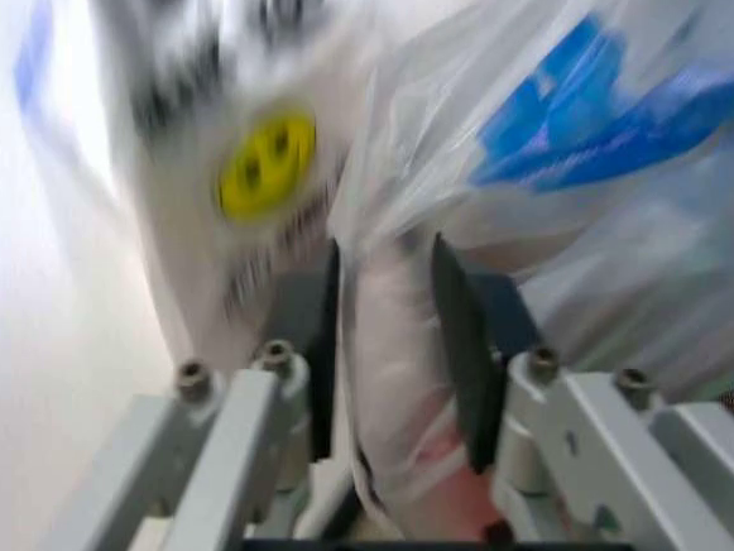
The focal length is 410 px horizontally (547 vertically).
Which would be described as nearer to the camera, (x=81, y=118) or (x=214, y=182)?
(x=81, y=118)

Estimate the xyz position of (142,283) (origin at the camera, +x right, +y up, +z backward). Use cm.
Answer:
(-20.4, -0.6, -36.5)

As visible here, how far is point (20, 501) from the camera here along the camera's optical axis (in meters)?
0.322

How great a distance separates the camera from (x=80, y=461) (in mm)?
346

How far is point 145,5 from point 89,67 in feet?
0.264

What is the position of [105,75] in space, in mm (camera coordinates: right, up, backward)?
(-182, 104, -276)

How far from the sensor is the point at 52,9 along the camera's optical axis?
11.10 inches

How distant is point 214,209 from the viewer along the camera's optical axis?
14.67 inches

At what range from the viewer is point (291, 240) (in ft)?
1.363

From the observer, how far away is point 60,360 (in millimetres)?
332

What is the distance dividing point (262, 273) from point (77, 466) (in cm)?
20.2

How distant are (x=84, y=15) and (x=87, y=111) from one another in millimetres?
58

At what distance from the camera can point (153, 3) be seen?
0.327 metres

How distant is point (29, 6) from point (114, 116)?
12.0 centimetres

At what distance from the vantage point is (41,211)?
318mm

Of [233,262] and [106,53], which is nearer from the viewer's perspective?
[106,53]

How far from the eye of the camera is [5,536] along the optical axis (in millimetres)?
317

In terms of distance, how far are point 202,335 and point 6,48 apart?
21.9 centimetres

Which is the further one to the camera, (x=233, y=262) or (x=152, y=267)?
(x=233, y=262)

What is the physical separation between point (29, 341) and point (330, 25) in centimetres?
33.4

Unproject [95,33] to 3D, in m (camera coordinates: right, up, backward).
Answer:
(-0.191, 0.127, -0.279)
